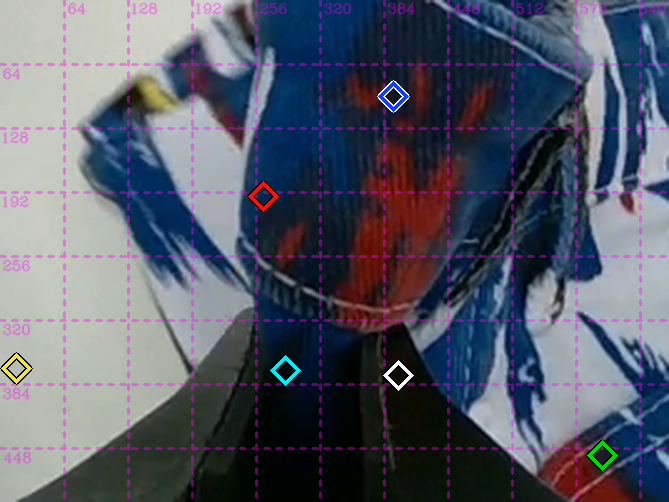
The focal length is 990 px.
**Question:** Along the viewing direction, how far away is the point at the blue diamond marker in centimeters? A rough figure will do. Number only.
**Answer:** 10

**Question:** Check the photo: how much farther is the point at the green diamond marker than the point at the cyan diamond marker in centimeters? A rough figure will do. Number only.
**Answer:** 21

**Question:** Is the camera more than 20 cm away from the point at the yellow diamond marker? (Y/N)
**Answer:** Y.

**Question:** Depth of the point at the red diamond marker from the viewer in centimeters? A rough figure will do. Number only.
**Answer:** 11

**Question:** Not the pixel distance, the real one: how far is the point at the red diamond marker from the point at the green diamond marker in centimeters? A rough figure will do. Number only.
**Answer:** 25

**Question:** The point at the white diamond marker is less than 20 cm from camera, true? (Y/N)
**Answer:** Y.

